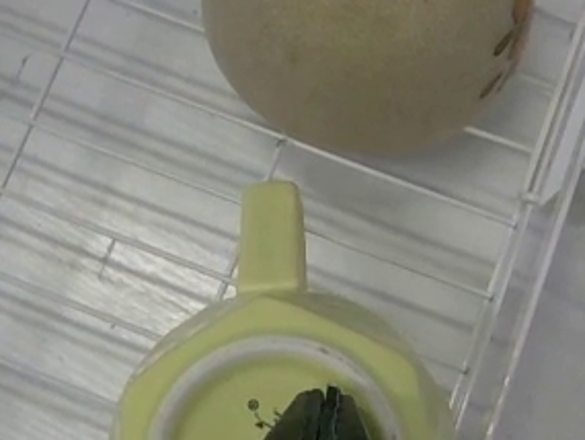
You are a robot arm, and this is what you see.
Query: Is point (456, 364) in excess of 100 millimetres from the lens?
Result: Yes
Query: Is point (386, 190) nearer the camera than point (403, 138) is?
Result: No
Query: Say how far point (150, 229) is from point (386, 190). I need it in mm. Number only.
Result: 95
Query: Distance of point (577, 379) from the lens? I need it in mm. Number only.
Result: 299
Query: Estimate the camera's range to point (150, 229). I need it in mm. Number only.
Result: 324
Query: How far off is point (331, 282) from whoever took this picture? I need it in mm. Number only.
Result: 314
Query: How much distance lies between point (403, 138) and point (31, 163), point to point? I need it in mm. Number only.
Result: 155
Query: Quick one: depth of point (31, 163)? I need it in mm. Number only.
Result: 335
